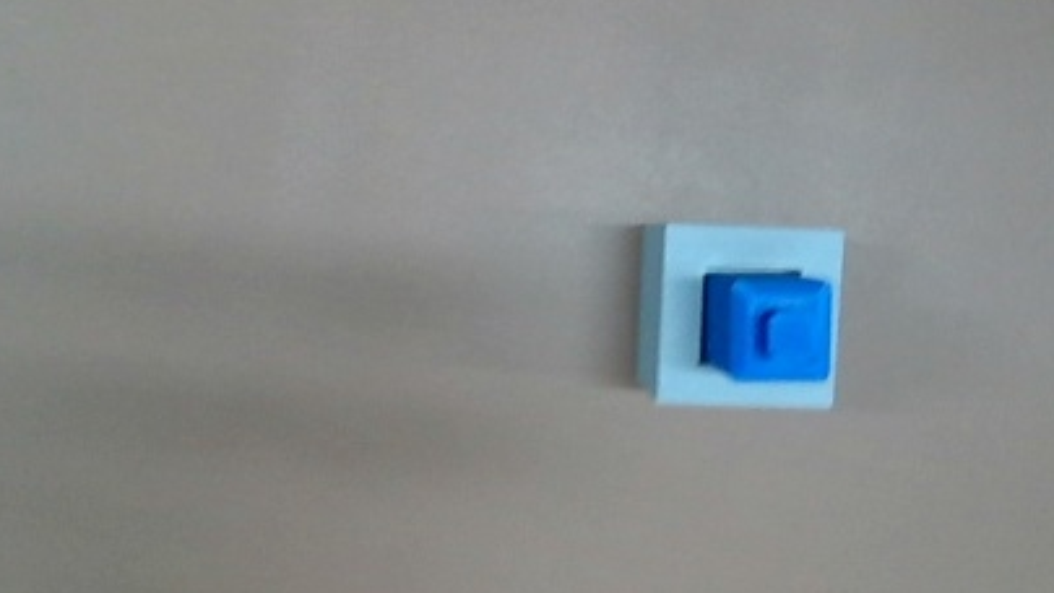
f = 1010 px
**Question:** If I'm looking through this camera, how far away is the small bright blue plastic block at (769, 326) (inches)? Roughly is fine.
**Answer:** The z-distance from the camera to the small bright blue plastic block at (769, 326) is 19 inches.

**Question:** More than 1 inch wide: is that true of the small bright blue plastic block at (769, 326)?
**Answer:** yes

